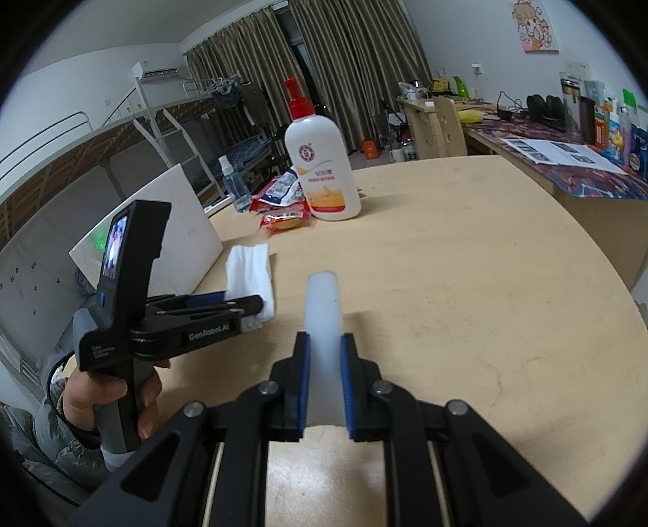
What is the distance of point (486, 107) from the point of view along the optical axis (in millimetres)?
987

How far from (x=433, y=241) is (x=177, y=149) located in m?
3.629

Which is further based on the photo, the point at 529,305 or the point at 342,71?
the point at 342,71

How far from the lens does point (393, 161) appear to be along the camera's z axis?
254.7cm

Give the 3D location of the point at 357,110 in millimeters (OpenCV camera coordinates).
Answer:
(445, -2239, 2799)

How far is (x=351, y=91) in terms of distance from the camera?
102.95 inches

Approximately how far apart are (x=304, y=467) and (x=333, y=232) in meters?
0.263

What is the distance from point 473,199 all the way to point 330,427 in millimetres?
318

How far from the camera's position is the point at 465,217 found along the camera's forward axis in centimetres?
25.7

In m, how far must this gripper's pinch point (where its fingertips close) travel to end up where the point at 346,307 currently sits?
0.088

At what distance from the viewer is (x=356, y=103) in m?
2.741

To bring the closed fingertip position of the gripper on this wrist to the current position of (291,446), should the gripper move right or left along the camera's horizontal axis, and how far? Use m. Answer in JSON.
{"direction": "left", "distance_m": 0.023}

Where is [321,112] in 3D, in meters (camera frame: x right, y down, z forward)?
(-0.046, -2.407, 3.098)

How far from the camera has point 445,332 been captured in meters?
0.164

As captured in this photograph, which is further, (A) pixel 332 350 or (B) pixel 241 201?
(B) pixel 241 201

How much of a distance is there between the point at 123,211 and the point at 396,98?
11.433 feet

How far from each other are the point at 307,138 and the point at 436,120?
1.365 meters

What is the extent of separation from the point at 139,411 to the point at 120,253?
116 mm

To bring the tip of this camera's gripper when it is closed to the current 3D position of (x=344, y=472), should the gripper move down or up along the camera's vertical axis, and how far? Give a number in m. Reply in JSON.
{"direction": "down", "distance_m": 0.080}

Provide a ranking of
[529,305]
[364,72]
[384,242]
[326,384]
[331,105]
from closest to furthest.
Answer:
[326,384]
[529,305]
[384,242]
[364,72]
[331,105]

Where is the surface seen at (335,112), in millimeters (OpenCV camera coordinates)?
(159, -2268, 2905)

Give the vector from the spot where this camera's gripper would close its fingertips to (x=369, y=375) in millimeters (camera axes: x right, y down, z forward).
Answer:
(16, 0, -43)

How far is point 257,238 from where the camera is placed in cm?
37.1

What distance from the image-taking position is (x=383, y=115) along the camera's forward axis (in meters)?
2.580

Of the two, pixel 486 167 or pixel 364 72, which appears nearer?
pixel 486 167

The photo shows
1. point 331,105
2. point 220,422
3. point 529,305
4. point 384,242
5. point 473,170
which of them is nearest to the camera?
point 220,422

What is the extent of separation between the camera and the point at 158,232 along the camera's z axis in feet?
0.413
